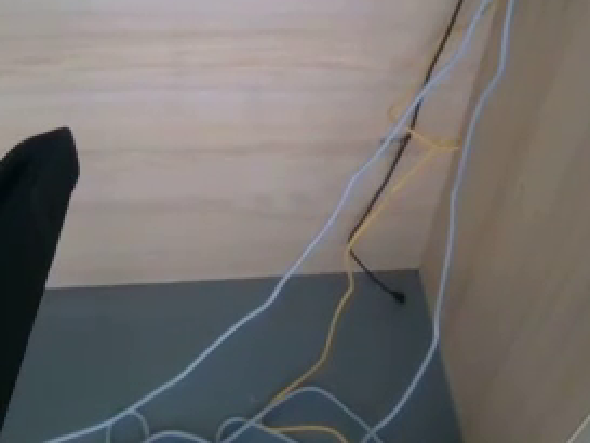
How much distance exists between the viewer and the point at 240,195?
1091mm

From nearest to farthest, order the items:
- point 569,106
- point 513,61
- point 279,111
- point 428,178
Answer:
point 569,106, point 513,61, point 279,111, point 428,178

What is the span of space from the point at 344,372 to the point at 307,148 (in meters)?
0.362

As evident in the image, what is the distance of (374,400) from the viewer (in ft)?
3.685

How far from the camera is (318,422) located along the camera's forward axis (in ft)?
3.612

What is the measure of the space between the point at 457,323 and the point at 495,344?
136mm

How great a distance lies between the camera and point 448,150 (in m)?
1.056

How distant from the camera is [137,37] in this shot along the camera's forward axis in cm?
87.2

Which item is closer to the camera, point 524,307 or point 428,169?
point 524,307

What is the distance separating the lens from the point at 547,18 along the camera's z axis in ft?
2.524

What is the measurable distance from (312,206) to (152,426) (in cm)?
40.2

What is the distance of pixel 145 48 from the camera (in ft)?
2.901

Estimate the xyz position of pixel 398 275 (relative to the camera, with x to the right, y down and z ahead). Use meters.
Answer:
(0.179, 0.095, 1.254)

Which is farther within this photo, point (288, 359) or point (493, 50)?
point (288, 359)

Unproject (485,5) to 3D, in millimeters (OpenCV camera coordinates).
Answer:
(228, -256, 855)

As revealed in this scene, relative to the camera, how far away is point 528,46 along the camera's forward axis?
2.681 feet

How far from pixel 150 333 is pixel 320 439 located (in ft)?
1.029

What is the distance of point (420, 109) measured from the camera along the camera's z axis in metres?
0.992

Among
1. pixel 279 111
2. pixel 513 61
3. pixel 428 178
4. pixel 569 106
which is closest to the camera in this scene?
pixel 569 106

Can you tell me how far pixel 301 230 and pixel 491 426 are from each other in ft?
1.323

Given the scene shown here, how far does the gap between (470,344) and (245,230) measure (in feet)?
1.248

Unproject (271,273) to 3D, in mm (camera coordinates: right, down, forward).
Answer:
(-39, 90, 1242)

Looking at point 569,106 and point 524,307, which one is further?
point 524,307
